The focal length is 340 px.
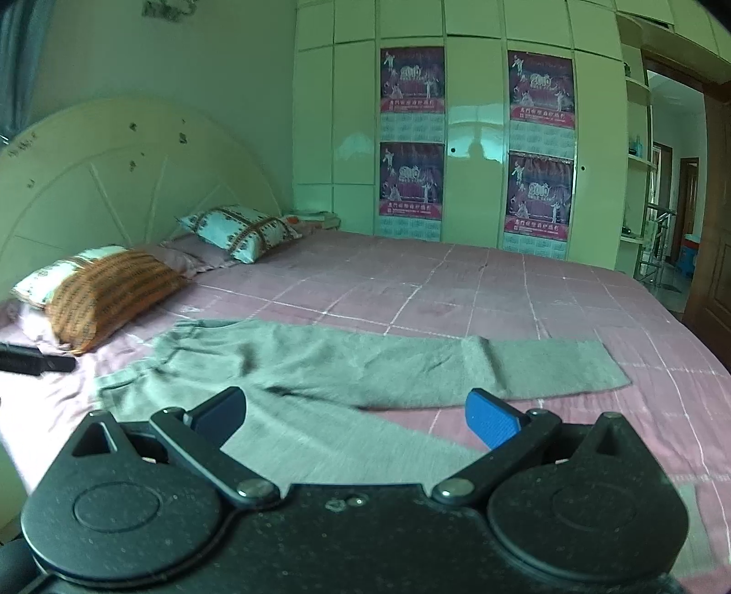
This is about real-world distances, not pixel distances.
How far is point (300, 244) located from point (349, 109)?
1085 mm

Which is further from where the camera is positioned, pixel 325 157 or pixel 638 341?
pixel 325 157

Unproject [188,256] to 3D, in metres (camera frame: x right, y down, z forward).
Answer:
(-0.590, -0.192, 1.049)

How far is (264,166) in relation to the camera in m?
1.816

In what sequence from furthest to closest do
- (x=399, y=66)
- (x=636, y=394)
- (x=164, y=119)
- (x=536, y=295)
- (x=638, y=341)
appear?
(x=399, y=66)
(x=164, y=119)
(x=536, y=295)
(x=638, y=341)
(x=636, y=394)

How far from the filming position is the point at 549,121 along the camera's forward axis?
4.775ft

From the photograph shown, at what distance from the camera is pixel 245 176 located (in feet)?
5.449

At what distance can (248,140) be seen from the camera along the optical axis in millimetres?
1636

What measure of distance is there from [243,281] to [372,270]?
38.6 cm

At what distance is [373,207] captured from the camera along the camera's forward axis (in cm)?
203.3

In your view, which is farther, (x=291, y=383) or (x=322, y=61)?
(x=322, y=61)

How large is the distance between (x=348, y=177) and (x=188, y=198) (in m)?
1.031

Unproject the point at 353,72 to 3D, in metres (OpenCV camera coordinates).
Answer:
(-0.048, -1.464, 1.712)

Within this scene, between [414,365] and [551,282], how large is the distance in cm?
67.5

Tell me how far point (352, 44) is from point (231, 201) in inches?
48.78

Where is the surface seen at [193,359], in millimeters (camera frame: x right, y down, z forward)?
(-297, 83, 550)

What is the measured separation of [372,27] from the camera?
153.6 cm

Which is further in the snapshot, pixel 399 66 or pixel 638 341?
pixel 399 66

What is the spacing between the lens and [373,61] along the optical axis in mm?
1643

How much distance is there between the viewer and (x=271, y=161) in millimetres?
1866

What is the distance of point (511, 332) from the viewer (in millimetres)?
663

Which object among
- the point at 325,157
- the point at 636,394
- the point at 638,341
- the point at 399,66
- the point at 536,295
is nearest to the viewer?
the point at 636,394

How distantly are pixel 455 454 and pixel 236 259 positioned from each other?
985mm
